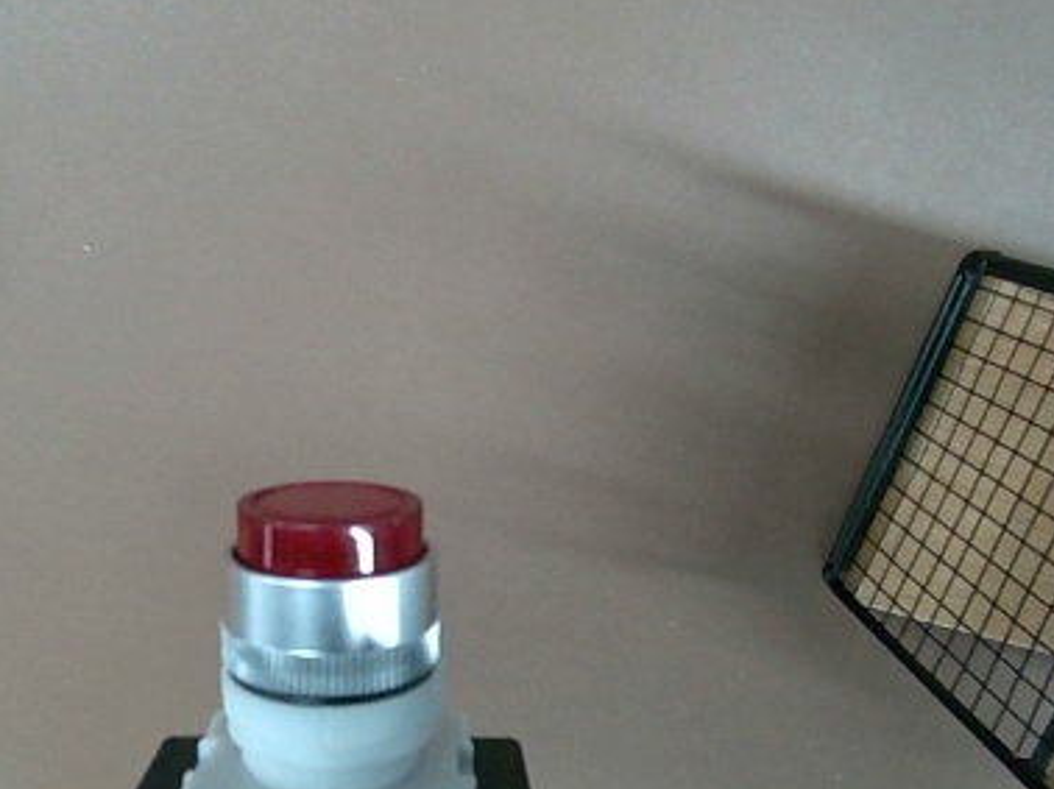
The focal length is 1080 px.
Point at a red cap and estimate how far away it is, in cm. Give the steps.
Position in the image: (313, 528)
Edges: (238, 531), (422, 531)
Span in pixels = 422 - 238 = 184 px
Physical span ≈ 2.2 cm
Depth = focal length · physical span / span in pixels = 1080 · 2.2 / 184 = 12.9 cm
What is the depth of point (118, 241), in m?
0.427
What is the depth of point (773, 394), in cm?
46.0
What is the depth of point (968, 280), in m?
0.439
